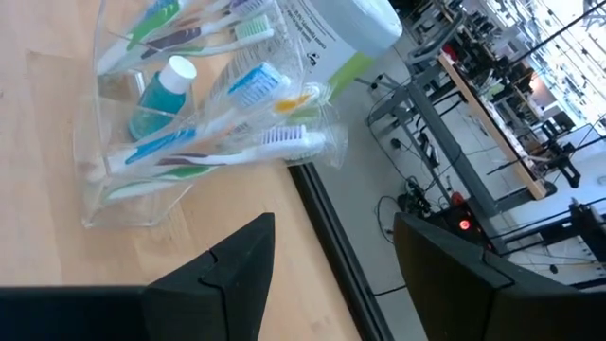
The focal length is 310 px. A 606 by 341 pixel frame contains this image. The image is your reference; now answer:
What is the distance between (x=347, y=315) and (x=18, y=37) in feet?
1.369

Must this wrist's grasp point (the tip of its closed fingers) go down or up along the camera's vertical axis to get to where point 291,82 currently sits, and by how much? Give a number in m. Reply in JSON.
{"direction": "up", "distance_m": 0.060}

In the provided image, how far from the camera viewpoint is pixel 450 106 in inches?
109.51

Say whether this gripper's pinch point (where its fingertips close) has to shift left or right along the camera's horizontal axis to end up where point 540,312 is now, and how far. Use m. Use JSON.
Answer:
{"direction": "right", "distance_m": 0.027}

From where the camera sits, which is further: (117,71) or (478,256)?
(117,71)

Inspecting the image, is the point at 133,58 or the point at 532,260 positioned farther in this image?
the point at 532,260

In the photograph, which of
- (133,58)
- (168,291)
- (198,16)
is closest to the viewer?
(168,291)

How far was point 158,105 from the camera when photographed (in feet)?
0.804

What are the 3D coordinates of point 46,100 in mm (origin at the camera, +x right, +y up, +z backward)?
(-215, 60, -252)

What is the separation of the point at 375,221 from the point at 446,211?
54.6 centimetres

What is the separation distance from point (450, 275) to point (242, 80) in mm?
113

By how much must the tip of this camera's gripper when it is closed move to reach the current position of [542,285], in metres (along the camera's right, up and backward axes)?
(0.035, -0.003, 0.051)

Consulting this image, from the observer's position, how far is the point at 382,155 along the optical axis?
2624 millimetres

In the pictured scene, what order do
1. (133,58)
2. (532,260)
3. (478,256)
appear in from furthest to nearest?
(532,260) > (133,58) > (478,256)

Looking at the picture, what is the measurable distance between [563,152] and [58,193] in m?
3.308

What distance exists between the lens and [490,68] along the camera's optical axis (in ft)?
7.466

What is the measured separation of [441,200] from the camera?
98.02 inches

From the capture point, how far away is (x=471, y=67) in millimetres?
2345

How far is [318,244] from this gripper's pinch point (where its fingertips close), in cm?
27.5

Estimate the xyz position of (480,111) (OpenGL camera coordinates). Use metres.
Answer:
(1.210, 0.423, -2.089)

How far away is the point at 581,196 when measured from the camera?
8.444 ft

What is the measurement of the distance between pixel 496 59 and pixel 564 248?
66.25 inches

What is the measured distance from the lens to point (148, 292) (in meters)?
0.035

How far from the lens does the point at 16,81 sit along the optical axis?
24.4 cm

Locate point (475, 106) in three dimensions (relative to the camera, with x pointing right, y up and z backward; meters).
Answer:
(1.184, 0.458, -2.101)

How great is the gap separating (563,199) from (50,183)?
3333mm

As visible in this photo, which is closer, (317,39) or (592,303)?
(592,303)
